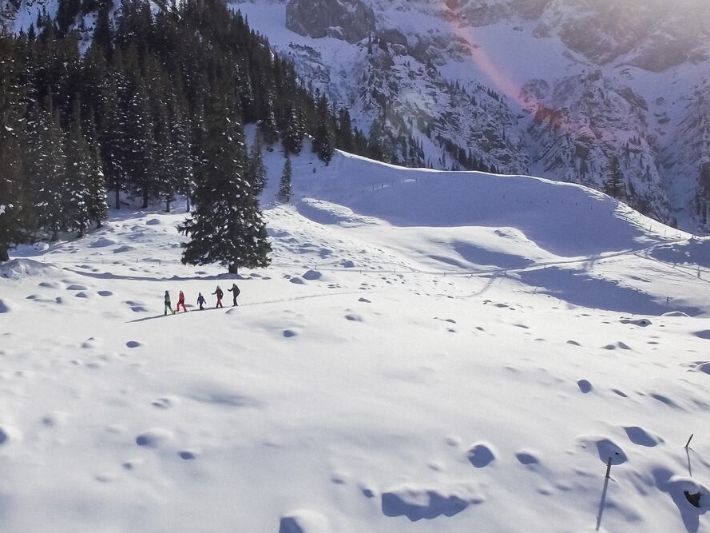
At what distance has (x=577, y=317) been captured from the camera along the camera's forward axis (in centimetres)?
2551

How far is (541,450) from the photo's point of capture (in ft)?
26.6

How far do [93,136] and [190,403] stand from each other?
181ft

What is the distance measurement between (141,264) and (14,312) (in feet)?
56.3

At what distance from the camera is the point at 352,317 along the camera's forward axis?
16.9 metres

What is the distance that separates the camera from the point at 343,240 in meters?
44.2

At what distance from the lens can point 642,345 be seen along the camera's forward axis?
56.5 feet

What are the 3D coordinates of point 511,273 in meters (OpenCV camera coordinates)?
(13.41, 0.61, 40.94)

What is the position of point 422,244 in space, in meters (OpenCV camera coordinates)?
(6.76, -2.24, 47.74)

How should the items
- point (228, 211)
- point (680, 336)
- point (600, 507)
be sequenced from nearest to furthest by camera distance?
point (600, 507), point (680, 336), point (228, 211)

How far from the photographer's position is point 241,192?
1165 inches

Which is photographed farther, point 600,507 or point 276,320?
point 276,320

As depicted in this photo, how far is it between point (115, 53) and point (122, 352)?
8469 cm

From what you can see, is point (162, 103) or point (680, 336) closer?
point (680, 336)

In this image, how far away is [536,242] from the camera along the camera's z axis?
51.3 m

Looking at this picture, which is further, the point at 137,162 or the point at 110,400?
the point at 137,162

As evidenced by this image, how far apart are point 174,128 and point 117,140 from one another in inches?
267

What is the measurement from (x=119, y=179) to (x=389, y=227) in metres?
31.5

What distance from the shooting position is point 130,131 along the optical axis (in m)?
56.6

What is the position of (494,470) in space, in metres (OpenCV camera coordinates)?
(2.18, 3.18, 7.48)

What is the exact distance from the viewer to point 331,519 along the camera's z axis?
20.2 feet

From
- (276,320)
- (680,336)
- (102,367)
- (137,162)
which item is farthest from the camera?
(137,162)

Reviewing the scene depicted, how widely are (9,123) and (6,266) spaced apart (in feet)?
26.7
